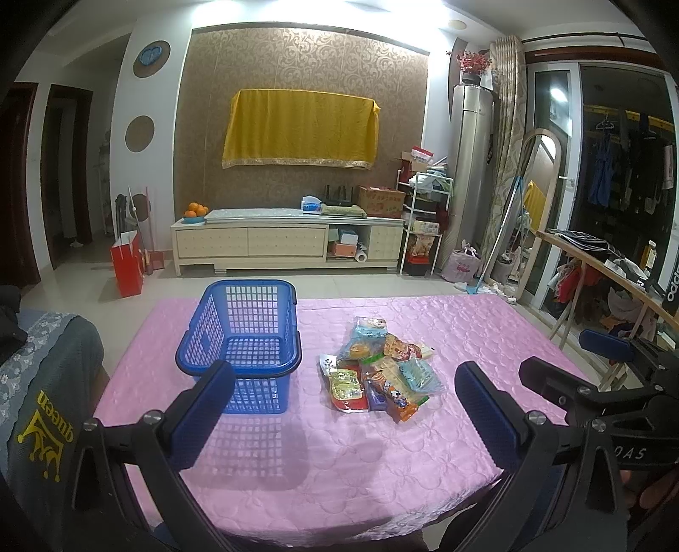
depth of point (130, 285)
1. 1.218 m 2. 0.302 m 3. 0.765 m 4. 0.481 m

1

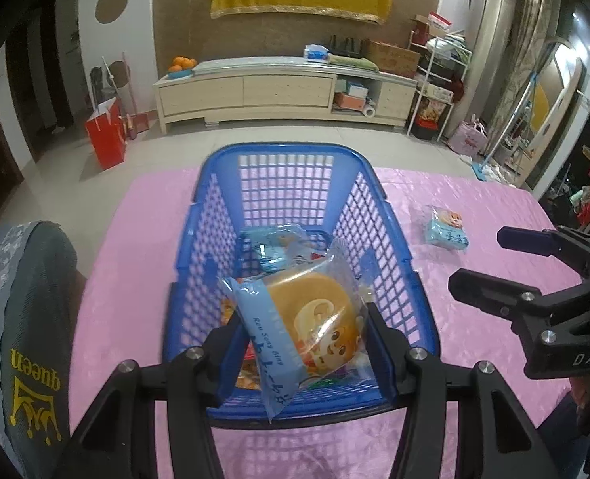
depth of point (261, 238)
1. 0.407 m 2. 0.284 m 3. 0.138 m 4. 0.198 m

2

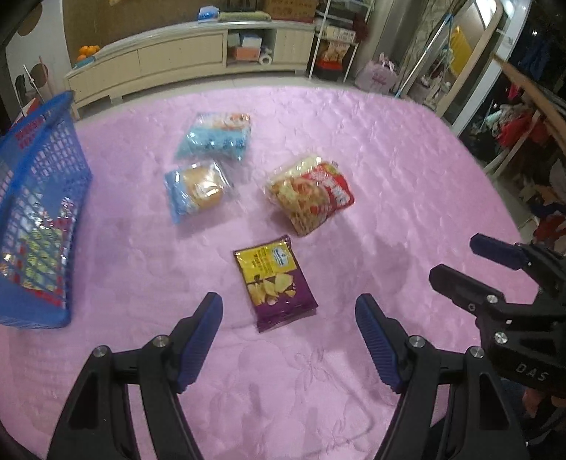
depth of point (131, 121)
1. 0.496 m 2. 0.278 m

2

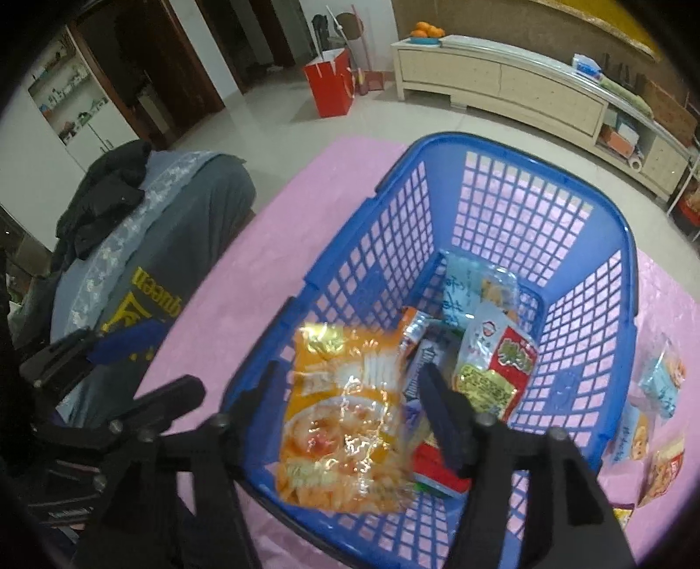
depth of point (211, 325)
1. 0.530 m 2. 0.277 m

2

